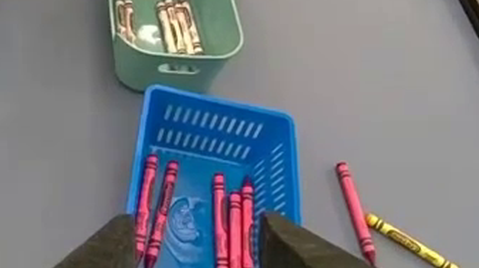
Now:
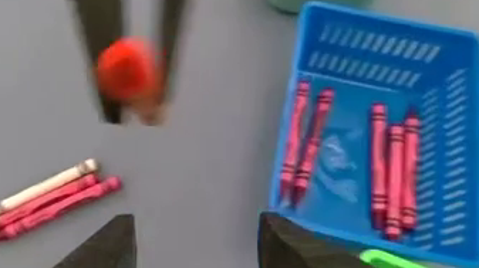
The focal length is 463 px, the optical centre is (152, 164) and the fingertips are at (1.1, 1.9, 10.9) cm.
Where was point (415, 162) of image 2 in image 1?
[251, 226]
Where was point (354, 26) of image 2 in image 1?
[192, 106]
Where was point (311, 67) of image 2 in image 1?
[160, 142]
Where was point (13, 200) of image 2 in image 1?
out of view
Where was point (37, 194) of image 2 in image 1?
out of view
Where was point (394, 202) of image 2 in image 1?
[235, 263]
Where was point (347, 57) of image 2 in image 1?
[189, 133]
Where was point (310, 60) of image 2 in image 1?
[158, 135]
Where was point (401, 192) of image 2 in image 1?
[241, 254]
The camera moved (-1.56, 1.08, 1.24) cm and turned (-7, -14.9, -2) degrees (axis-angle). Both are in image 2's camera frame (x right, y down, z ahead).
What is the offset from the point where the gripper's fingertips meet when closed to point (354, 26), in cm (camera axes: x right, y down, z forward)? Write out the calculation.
Same point in image 1: (192, 106)
Lens distortion: small, but the parallax is too slight for a reliable depth
Depth by eye ≈ 29.8 cm
Right of the camera ≈ 13.1 cm
Down from the camera ≈ -9.0 cm
Offset = (right, down, depth) - fingertips = (13.1, -9.0, 29.8) - (1.1, 1.9, 10.9) = (12.0, -10.9, 18.9) cm
Between the fingers? no
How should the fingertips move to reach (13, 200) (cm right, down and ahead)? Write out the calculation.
Same point in image 1: out of view, so can't triangulate
Depth by eye ≈ 29.7 cm
Right of the camera = (x - centre x) * depth / focal length = (13 - 152) * 29.7 / 463 = -8.9 cm
Down from the camera = (y - centre y) * depth / focal length = (200 - 164) * 29.7 / 463 = 2.3 cm
Offset = (right, down, depth) - fingertips = (-8.9, 2.3, 29.7) - (1.1, 1.9, 10.9) = (-10.0, 0.4, 18.8) cm
Between the fingers? no
